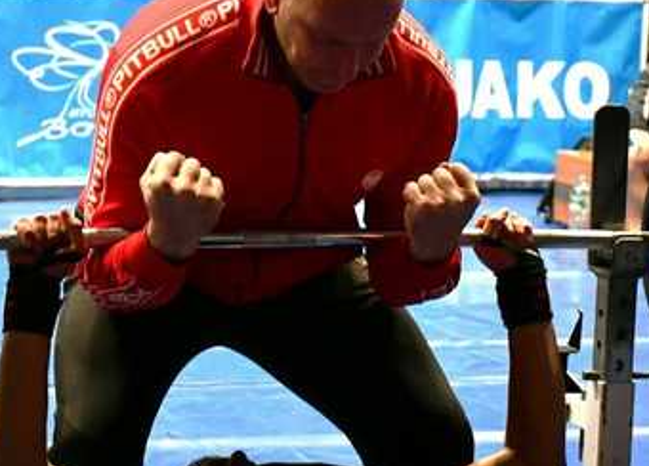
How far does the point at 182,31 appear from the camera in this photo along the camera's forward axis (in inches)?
122

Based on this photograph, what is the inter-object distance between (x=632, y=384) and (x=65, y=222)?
1.17 meters

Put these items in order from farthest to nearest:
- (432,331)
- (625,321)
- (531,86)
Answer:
1. (531,86)
2. (432,331)
3. (625,321)

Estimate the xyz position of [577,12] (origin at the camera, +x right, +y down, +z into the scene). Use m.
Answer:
(1.26, -1.10, 10.16)

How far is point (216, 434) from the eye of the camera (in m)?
5.55

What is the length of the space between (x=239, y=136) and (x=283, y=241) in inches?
7.0

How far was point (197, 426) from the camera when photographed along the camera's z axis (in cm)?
564

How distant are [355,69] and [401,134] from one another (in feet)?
0.89

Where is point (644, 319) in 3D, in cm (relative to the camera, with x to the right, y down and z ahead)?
(115, 31, 739)

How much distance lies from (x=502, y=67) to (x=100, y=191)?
7.02 meters

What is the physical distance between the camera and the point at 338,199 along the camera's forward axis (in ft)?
10.9

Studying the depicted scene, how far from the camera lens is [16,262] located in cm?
292

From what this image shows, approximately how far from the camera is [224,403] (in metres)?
5.93

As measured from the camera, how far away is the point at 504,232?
3225mm

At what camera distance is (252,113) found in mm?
3137

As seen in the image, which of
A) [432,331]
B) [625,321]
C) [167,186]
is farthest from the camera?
[432,331]

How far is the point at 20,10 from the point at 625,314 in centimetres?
611

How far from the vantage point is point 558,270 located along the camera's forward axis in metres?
8.25

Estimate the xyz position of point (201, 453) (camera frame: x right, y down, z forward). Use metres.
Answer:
(-0.32, 0.58, 5.35)

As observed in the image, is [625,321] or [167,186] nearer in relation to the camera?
[167,186]

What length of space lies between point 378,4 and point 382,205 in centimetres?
53

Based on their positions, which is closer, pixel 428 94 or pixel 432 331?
pixel 428 94

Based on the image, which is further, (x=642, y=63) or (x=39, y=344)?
(x=642, y=63)
